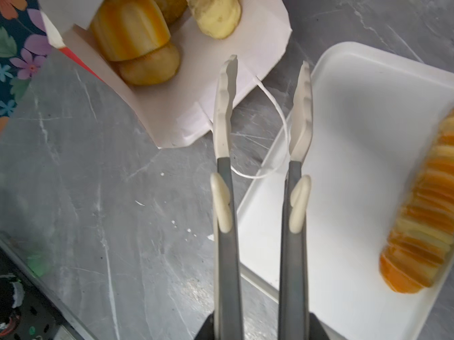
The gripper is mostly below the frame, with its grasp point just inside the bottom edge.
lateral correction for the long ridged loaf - 7.0 inches right
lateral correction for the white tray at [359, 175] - 4.7 inches right
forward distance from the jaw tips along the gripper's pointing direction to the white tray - 7.3 inches
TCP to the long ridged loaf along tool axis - 5.2 inches
